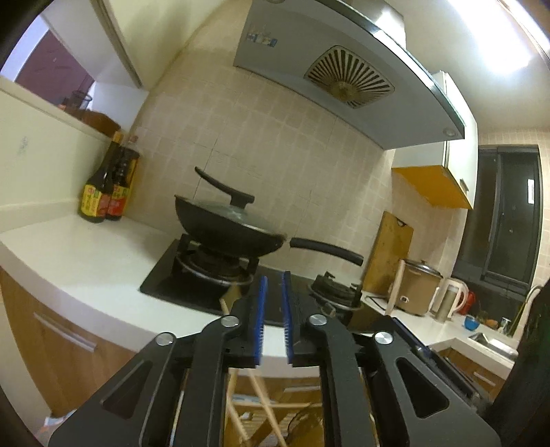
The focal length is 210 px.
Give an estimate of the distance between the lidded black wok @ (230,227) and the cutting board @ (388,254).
39 inches

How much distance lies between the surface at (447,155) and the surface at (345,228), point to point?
26 inches

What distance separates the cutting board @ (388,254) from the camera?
43 inches

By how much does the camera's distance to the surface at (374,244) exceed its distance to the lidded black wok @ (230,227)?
25 inches

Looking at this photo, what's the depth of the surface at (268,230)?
18 inches

